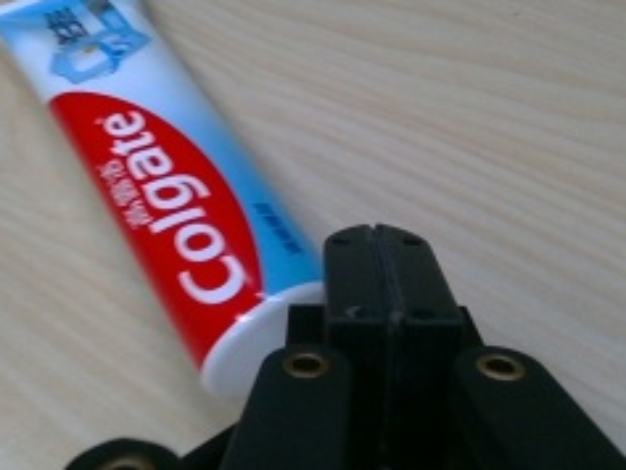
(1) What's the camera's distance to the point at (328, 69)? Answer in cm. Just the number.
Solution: 20.4
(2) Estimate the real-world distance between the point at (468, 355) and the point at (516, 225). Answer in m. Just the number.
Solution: 0.100
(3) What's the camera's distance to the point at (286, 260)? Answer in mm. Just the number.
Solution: 121
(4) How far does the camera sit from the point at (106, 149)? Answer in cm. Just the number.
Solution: 15.1
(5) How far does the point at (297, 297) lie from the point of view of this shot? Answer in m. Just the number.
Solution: 0.105
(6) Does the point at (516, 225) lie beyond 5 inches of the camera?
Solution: Yes
